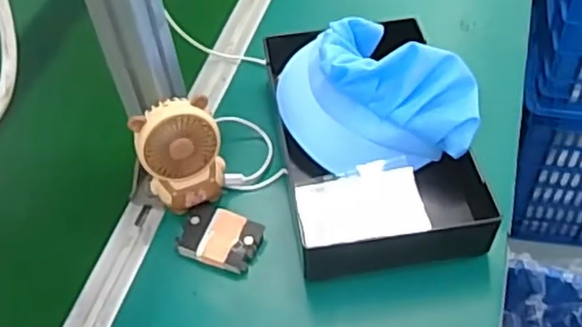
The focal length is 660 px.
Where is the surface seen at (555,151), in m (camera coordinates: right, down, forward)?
(0.524, -0.024, 1.300)

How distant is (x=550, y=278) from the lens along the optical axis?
741mm

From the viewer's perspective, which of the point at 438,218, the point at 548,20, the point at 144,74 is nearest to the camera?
the point at 144,74

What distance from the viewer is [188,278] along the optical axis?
0.57 meters

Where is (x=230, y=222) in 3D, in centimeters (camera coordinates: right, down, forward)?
(-5.4, 5.3, 59.5)

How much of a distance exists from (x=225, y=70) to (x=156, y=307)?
30.0cm

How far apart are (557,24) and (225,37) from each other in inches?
23.64

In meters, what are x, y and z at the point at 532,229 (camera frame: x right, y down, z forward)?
(0.546, 0.148, 1.487)

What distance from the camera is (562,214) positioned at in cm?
144.0

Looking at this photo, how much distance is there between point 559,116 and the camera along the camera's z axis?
47.92 inches

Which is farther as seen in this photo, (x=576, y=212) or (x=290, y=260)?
(x=576, y=212)

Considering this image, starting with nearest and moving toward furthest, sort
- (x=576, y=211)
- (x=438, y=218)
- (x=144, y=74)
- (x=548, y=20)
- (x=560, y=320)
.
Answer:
(x=144, y=74) < (x=438, y=218) < (x=560, y=320) < (x=548, y=20) < (x=576, y=211)

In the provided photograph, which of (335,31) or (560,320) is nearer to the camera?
(335,31)

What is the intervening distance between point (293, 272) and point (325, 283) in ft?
0.10

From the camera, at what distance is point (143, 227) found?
2.018ft

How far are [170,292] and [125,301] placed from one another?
40 mm

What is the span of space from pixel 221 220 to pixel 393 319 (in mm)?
173

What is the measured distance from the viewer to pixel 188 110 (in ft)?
1.83

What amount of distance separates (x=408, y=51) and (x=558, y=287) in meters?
0.34

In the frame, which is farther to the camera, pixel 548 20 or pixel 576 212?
pixel 576 212

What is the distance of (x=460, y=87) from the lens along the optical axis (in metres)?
0.59

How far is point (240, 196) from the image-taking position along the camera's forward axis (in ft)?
2.05

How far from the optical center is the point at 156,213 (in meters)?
0.62
